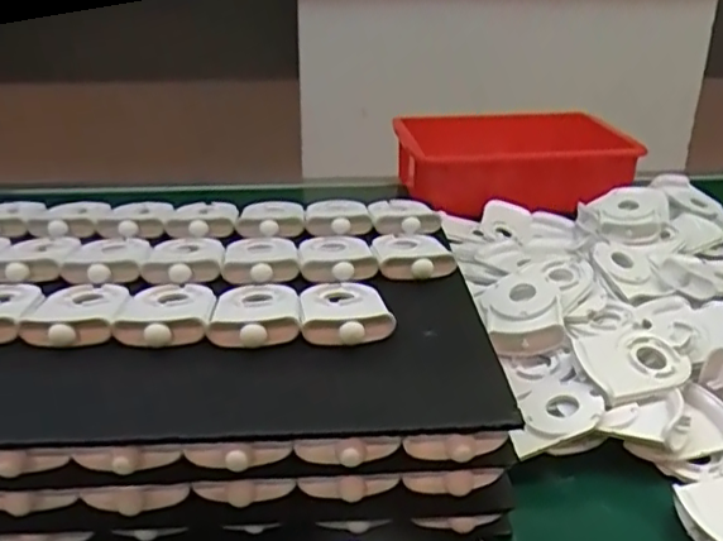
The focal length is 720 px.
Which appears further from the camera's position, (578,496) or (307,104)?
(307,104)

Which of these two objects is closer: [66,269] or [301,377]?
[301,377]

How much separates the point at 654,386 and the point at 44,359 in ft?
1.34

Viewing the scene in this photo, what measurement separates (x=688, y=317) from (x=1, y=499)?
52.0cm

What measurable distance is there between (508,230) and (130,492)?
0.58m

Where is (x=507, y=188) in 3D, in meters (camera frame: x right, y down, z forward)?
(0.187, -0.105, 0.917)

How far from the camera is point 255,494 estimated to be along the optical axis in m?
0.40

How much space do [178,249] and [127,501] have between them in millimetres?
239

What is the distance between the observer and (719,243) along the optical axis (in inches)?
30.49

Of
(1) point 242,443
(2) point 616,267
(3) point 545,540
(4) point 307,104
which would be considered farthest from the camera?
(4) point 307,104

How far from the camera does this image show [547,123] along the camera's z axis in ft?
3.63

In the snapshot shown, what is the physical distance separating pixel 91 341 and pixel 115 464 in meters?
0.10

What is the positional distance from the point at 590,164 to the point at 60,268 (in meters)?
0.67

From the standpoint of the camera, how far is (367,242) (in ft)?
2.01

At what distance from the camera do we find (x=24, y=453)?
0.37 meters

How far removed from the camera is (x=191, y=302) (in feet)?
1.61

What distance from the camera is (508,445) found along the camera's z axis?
40.8cm

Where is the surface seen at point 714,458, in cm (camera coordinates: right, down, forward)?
(23.5, 12.5, 47.6)

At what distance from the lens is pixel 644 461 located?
0.48 m

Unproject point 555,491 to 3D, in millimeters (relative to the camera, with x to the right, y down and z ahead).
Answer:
(125, 142, 459)

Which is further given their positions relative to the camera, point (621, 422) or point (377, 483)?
point (621, 422)

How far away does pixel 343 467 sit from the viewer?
0.39 metres

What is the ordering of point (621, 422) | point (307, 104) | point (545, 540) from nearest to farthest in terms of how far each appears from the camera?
point (545, 540), point (621, 422), point (307, 104)
